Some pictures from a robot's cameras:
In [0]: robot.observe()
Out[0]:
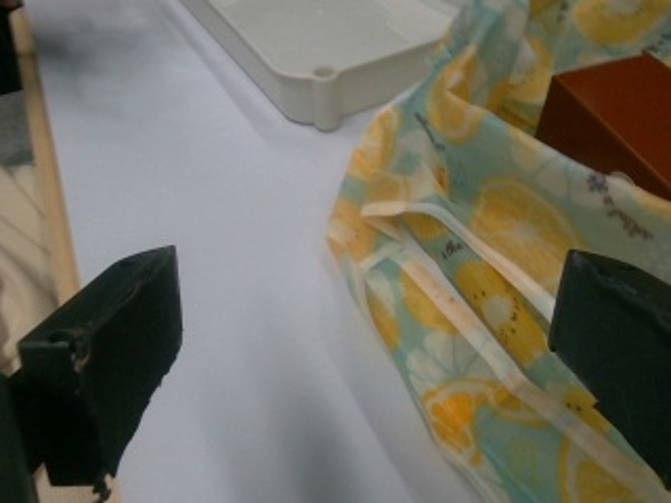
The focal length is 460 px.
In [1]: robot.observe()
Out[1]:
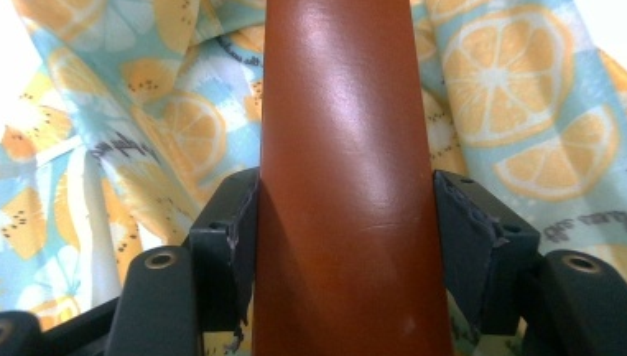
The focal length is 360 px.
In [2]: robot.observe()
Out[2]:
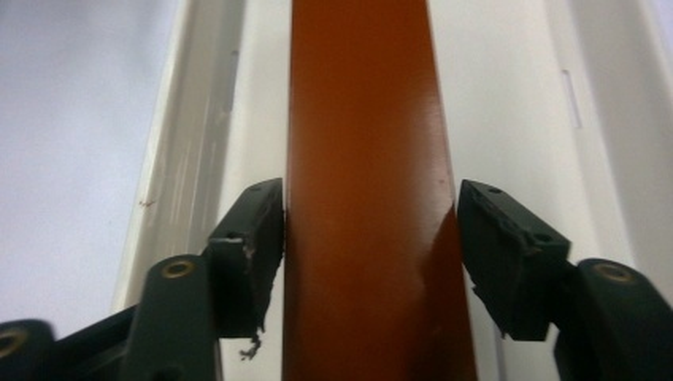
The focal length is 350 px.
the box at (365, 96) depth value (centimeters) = 9.2
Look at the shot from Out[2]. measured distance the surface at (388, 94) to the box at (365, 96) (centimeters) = 0.6
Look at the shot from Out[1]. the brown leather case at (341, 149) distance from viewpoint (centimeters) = 9.4
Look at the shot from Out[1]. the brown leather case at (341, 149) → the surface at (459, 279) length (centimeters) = 4.2
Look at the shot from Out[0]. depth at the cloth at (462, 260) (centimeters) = 19.1
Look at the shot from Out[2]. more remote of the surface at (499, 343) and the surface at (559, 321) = surface at (499, 343)
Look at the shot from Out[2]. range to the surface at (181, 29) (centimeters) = 13.4
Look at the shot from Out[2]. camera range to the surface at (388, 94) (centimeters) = 9.2
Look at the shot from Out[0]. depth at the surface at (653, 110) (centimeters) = 19.7
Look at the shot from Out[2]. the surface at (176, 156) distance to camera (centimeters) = 13.1
